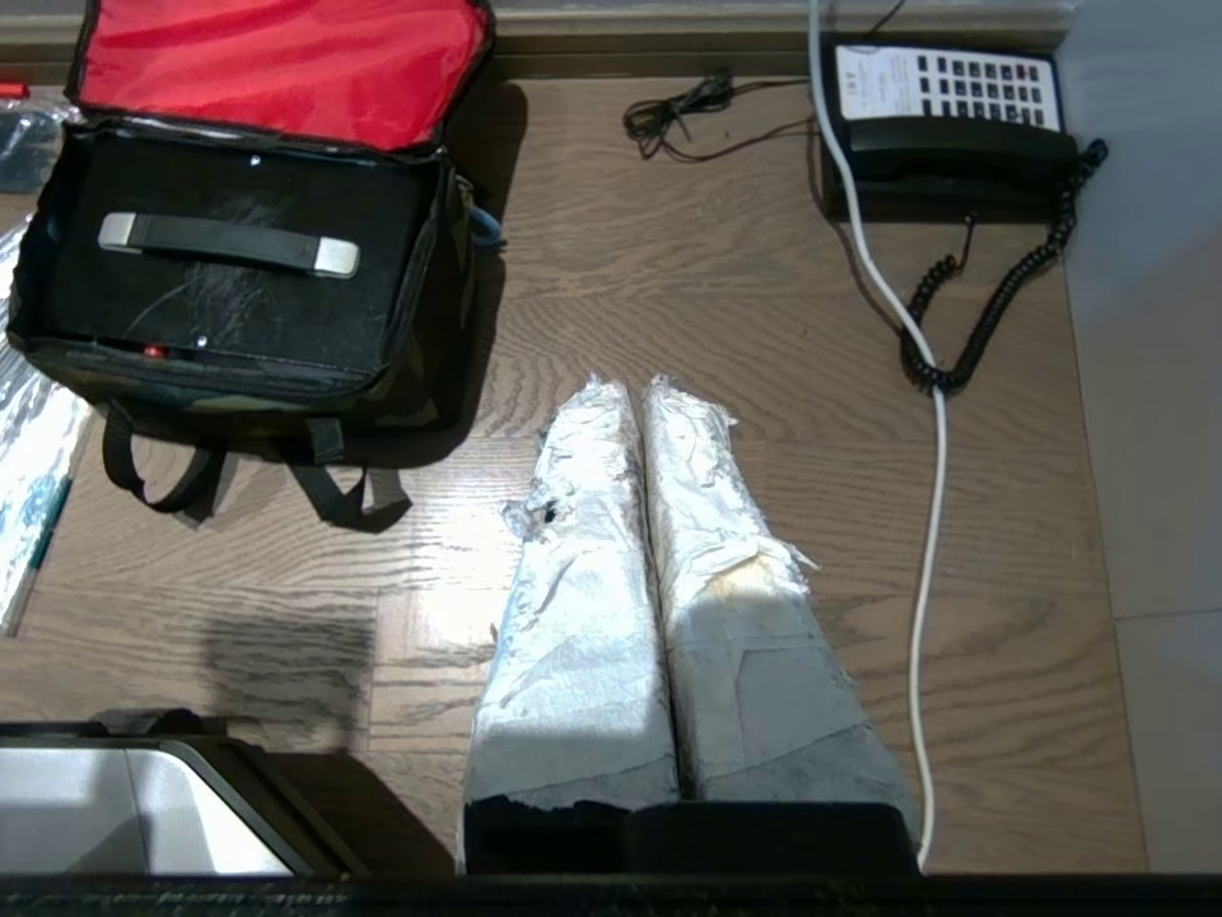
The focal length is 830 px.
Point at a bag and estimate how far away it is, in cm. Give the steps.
Position in the image: (242, 301)
Edges: (27, 234), (471, 269)
Size in the image = √((471 - 27)² + (269 - 234)²) = 445 px
Physical size ≈ 33.3 cm
Depth = focal length · physical size / size in the image = 830 · 33.3 / 445 = 62.1 cm
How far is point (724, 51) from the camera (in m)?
0.769
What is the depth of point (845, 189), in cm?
72.4
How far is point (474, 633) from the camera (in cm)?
68.8
